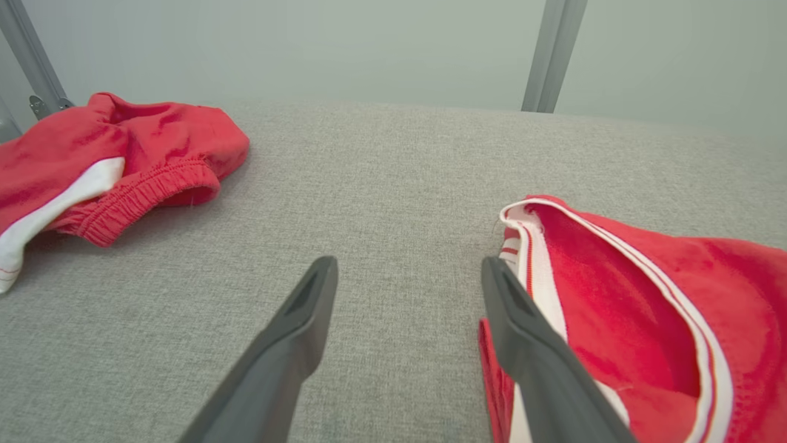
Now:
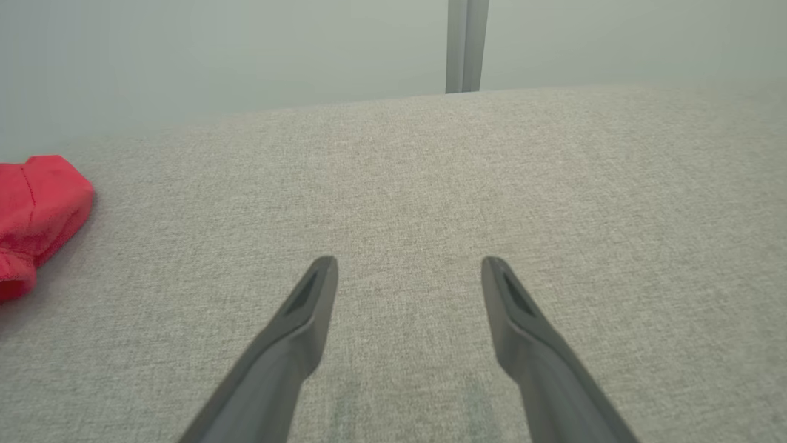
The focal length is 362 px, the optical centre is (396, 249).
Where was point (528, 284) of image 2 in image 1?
hidden
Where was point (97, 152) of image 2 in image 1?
[240, 113]
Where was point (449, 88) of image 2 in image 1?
[525, 106]
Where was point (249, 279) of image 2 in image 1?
[377, 221]
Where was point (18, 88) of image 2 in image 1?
[152, 51]
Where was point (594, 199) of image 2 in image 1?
[657, 211]
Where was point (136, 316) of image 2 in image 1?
[294, 231]
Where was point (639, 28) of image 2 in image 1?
[718, 80]
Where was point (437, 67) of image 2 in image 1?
[518, 89]
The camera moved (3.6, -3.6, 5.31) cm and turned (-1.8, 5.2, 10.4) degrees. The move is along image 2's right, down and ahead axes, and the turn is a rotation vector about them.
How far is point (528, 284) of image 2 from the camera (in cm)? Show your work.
Match in image 1: hidden, so can't triangulate
Depth ≈ 16.9 cm
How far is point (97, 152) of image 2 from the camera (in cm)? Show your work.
Match in image 1: (240, 113)
Lens distortion: too large to triangulate
Depth ≈ 30.2 cm
